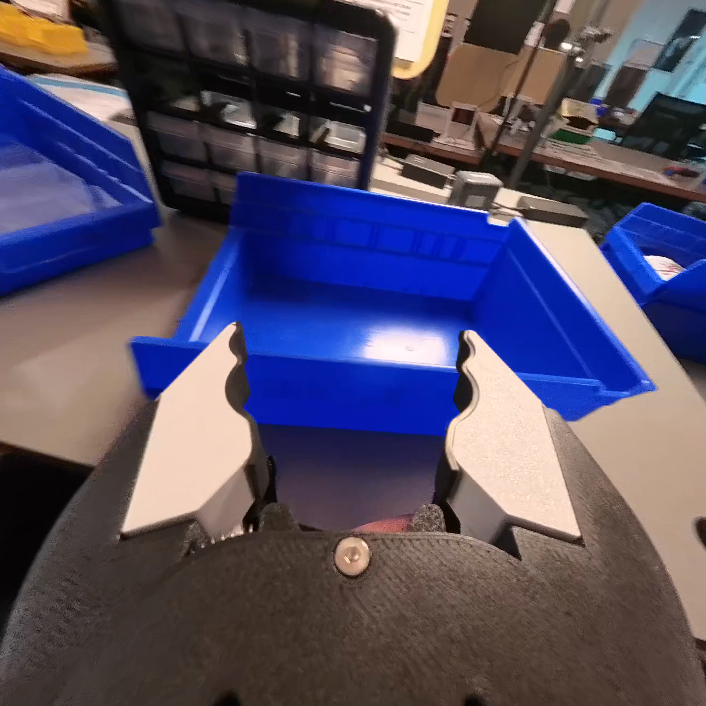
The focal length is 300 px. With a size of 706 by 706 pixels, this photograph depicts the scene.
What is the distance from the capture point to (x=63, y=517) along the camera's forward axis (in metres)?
0.058

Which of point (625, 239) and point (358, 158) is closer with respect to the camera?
point (358, 158)

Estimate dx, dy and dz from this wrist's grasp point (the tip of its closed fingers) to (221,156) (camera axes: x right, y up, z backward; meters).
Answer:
(-0.152, 0.215, -0.193)

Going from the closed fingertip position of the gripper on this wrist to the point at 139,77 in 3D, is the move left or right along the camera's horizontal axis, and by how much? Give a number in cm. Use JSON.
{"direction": "left", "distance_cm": 21.3}

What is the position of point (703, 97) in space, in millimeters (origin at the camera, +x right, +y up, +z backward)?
(4909, 3581, -4147)

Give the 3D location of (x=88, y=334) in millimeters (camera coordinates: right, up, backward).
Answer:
(-226, 16, -254)

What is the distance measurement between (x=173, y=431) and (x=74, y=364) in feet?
0.766

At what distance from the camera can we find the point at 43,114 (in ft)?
1.132

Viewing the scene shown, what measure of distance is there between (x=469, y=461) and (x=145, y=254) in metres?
0.394

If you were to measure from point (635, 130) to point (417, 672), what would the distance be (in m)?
4.172

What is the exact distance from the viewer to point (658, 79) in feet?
13.781

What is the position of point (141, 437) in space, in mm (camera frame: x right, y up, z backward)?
(-54, -21, -75)

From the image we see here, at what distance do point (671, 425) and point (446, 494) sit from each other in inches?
14.23

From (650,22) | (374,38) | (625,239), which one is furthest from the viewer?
(650,22)

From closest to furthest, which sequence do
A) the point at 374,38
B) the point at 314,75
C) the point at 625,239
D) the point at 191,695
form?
the point at 191,695, the point at 374,38, the point at 314,75, the point at 625,239

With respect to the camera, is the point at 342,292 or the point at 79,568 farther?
the point at 342,292

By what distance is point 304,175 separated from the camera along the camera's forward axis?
1.140 feet

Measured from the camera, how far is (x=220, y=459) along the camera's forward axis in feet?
0.230

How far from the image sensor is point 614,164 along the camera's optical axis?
1.576 m

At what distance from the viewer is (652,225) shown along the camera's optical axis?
58.0 centimetres

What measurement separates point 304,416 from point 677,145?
421.9cm

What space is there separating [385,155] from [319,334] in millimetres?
574

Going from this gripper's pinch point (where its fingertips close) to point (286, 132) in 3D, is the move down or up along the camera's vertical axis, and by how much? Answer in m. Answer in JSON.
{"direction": "up", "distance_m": 0.222}

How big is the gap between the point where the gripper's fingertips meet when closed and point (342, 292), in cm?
19.7

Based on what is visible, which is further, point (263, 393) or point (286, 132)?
point (286, 132)

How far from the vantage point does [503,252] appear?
0.315 meters

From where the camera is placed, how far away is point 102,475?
66 millimetres
